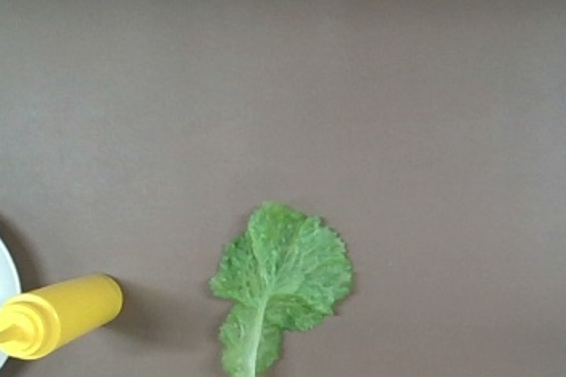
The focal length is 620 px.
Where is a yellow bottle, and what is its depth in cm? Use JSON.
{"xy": [36, 321], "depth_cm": 42.6}
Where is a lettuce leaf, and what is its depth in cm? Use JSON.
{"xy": [286, 271], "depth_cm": 55.7}
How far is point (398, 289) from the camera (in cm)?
57.5
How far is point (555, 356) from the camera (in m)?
0.577
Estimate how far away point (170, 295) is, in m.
0.578
